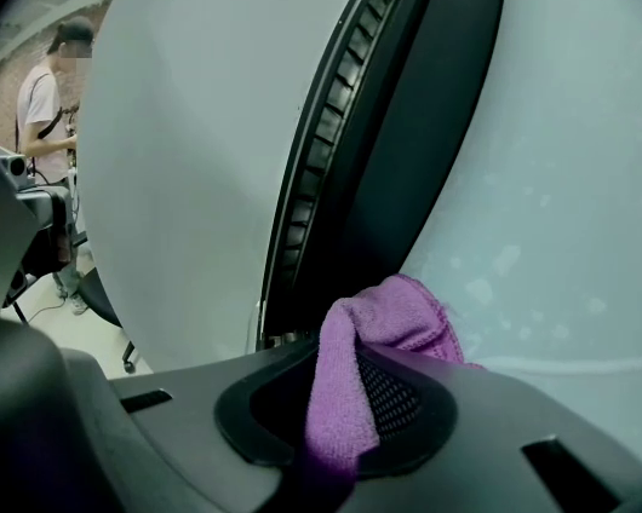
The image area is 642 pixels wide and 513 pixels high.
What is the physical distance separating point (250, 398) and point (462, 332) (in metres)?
0.112

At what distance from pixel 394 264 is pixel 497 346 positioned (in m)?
0.083

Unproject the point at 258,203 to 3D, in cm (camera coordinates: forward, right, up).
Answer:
(18.7, -6.6, 5.5)

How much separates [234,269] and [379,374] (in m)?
0.202

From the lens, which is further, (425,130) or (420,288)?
(420,288)

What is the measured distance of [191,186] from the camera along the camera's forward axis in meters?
0.172

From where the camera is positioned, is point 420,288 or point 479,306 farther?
point 420,288

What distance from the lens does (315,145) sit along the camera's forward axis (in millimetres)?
77

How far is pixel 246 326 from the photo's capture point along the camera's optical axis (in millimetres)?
267

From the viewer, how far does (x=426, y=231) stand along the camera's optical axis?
0.100 meters

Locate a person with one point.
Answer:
(50,90)

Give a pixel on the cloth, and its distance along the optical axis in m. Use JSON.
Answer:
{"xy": [343, 369], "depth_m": 0.087}

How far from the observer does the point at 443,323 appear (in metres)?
0.090

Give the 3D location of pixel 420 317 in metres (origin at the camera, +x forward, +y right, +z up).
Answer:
(0.094, 0.057, -0.036)

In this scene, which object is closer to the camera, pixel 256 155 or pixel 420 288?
pixel 420 288

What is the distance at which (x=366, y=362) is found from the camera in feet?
0.281

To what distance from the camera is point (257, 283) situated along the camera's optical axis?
23.1 cm

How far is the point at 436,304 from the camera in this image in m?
0.094

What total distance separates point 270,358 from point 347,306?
49 millimetres
